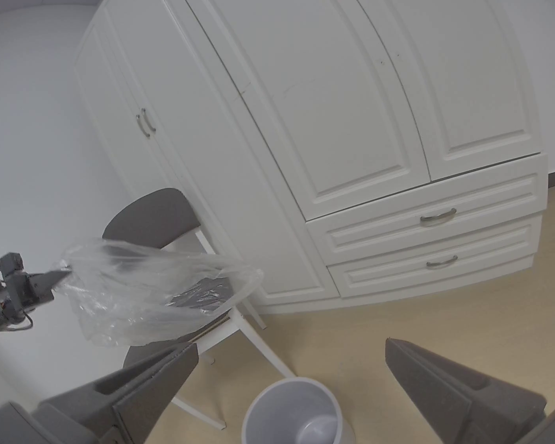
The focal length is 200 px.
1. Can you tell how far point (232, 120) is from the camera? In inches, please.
23.3 inches
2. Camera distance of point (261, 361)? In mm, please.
744 millimetres
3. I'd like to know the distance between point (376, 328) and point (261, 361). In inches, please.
19.3 inches
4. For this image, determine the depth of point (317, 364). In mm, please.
626 millimetres
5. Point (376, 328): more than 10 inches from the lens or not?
yes
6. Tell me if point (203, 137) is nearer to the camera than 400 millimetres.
no
